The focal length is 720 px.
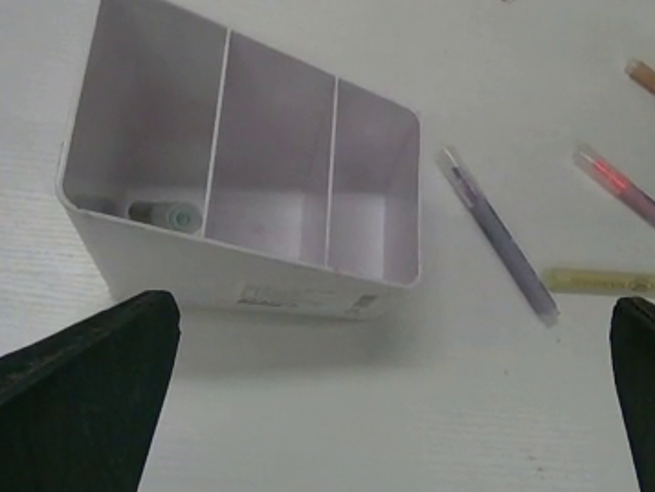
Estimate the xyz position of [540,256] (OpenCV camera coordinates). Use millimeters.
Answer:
(127, 6, 416)

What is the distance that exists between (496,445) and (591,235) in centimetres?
14.2

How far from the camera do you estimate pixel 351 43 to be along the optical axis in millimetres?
439

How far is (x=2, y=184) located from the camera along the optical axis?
1.236ft

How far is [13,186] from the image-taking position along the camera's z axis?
14.87 inches

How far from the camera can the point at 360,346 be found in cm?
38.2

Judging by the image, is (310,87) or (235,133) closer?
(310,87)

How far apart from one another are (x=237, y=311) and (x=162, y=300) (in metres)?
0.23

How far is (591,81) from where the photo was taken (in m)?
0.46

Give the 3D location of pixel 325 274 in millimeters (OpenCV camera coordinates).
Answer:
(0, 12, 301)

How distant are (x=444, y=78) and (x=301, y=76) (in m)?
0.15

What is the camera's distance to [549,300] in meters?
0.40

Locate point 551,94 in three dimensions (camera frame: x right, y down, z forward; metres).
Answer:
(0.147, -0.099, 0.454)

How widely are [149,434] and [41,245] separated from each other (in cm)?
25.5

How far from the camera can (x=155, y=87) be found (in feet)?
1.08

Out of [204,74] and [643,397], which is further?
[204,74]

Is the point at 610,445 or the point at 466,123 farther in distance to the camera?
the point at 466,123

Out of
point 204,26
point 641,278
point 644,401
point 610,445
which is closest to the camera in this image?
point 644,401

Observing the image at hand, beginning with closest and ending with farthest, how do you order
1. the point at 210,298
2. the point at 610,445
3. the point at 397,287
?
the point at 397,287, the point at 210,298, the point at 610,445

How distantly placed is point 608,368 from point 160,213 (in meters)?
0.26

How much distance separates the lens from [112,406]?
0.12m

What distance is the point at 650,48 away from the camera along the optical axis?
1.580 feet

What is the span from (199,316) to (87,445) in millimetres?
258
